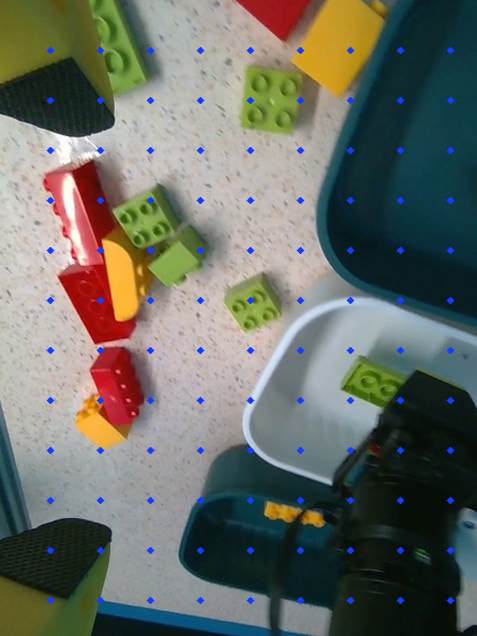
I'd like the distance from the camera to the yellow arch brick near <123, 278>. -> Depth: 289 mm.
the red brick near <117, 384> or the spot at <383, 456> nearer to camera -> The spot at <383, 456>.
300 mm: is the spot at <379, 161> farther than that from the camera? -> No.
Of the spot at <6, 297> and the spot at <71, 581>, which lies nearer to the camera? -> It's the spot at <71, 581>.
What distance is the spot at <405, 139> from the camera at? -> Estimated at 251 mm.
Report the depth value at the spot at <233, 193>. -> 282 mm from the camera.
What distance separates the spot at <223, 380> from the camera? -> 371 mm.
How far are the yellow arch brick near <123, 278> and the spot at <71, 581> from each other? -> It's about 234 mm.
